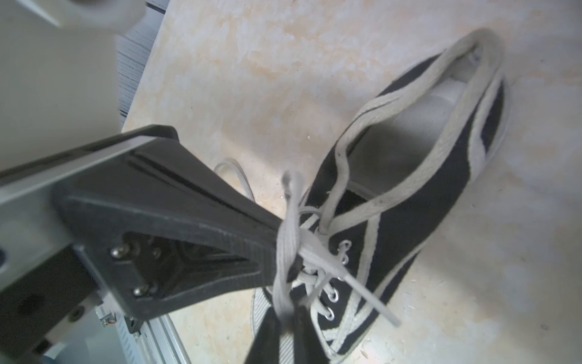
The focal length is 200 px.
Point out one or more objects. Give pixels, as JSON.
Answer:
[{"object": "lace strand", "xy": [287, 252]}]

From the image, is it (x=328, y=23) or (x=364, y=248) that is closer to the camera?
(x=364, y=248)

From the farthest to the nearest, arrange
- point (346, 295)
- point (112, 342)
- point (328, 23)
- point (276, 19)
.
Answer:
point (112, 342)
point (276, 19)
point (328, 23)
point (346, 295)

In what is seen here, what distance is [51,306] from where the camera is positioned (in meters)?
0.065

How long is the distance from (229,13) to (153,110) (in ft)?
0.699

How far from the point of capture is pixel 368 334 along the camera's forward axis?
16.0 centimetres

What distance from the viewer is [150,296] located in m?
0.079

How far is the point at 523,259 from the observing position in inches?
4.81

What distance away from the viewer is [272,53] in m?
0.242

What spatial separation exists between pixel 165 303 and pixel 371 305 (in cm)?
10.6

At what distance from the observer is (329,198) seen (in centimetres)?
11.3

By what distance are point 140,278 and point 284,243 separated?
0.053 meters

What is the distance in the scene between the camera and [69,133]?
0.077 meters

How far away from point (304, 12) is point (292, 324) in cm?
27.5

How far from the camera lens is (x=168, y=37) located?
37.8 cm

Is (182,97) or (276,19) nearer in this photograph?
(276,19)

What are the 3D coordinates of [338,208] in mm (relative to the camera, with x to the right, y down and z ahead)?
(29, 8, 114)

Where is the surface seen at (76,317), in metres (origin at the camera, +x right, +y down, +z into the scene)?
(-0.077, 0.042, 0.074)
